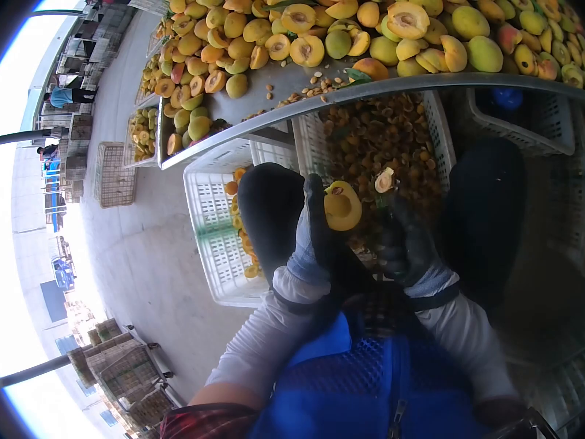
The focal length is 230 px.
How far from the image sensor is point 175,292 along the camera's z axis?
1.425m

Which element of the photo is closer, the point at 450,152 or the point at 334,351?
the point at 334,351

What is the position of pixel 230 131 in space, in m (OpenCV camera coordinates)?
(-0.123, -0.174, 0.411)

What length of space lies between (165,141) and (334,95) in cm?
50.5

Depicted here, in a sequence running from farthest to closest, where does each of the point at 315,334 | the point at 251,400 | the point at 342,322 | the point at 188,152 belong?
the point at 188,152 → the point at 315,334 → the point at 342,322 → the point at 251,400

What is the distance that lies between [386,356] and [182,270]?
141.6cm

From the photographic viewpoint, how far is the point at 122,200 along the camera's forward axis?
159.9 centimetres

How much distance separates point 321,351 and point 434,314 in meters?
0.160

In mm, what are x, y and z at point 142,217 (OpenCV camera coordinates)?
(-1305, -19, 1637)

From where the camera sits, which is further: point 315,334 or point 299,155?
point 299,155

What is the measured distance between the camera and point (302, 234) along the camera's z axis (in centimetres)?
28.2

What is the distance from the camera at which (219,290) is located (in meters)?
0.811

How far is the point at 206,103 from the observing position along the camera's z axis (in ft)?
1.687

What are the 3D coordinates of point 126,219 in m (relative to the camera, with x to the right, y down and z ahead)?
(-1.741, -0.011, 1.884)

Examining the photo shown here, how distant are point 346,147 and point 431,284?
0.527 metres

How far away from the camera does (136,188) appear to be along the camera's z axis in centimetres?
164.0

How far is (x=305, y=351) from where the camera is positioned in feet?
0.905

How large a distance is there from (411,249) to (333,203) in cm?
11.8

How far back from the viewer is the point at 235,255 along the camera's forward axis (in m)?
0.929

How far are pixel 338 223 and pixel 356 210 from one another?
3.3 centimetres

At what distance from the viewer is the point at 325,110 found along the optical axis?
2.207ft

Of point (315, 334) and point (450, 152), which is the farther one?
point (450, 152)

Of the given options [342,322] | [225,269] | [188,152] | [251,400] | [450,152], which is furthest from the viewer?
[225,269]
